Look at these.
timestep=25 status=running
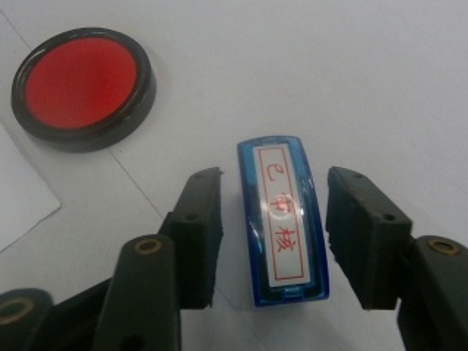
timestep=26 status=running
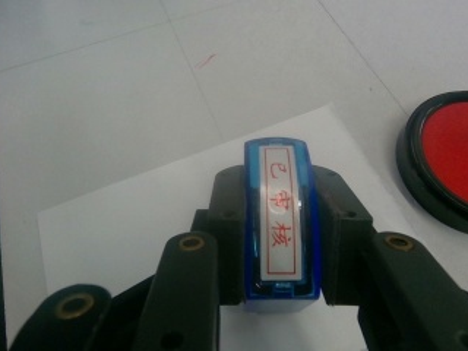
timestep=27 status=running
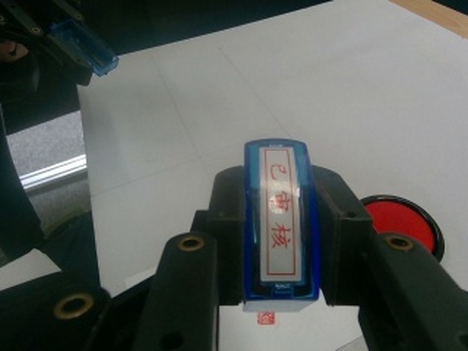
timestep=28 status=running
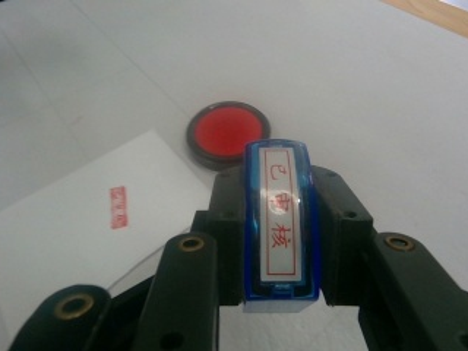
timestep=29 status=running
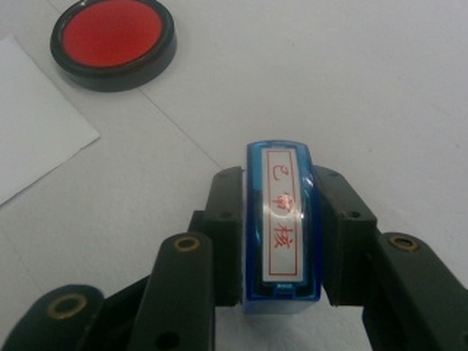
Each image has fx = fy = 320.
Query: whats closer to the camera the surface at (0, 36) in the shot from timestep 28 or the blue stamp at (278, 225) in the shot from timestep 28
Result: The blue stamp at (278, 225) in the shot from timestep 28.
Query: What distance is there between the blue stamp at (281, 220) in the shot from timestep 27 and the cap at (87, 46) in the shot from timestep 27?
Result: 25.4 centimeters.
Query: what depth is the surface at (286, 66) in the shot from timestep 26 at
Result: 17.6 centimeters.
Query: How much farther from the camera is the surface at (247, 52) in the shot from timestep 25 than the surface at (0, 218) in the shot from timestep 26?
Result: 2.9 centimeters.
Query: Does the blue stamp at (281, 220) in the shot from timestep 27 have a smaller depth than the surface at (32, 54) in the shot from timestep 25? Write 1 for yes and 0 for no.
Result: 1
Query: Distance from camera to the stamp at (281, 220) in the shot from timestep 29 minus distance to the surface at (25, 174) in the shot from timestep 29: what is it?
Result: -7.3 centimeters.
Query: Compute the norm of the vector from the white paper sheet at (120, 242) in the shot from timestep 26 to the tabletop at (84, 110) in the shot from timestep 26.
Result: 7.7 centimeters.
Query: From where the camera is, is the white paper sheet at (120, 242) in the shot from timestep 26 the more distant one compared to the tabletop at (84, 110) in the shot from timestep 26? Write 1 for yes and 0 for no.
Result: 0
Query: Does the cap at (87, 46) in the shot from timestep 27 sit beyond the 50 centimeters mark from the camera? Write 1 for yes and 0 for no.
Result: 0
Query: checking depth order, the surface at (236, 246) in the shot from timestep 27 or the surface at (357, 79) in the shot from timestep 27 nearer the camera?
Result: The surface at (236, 246) in the shot from timestep 27.
